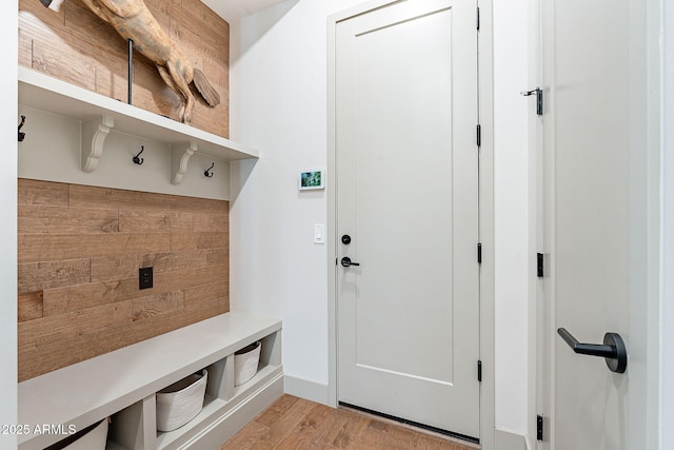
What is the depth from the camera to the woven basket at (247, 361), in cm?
185.4
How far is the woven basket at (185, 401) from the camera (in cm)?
142.7
